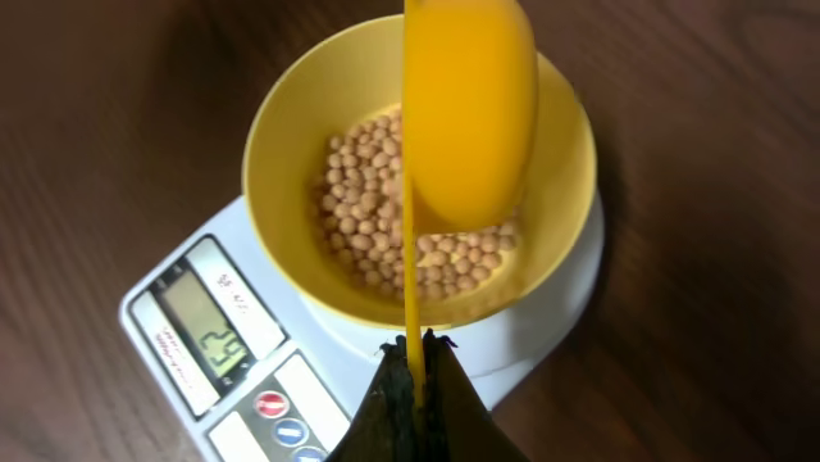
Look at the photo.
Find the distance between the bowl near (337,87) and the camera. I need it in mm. 173mm.
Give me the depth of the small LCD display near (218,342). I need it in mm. Looks like 191mm.
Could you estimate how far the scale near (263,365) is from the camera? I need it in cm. Its depth is about 18.5cm.
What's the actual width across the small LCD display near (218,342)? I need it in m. 0.019m
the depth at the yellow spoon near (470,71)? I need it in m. About 0.093m from the camera.
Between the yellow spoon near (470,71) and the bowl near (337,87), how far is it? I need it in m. The distance is about 0.094m.
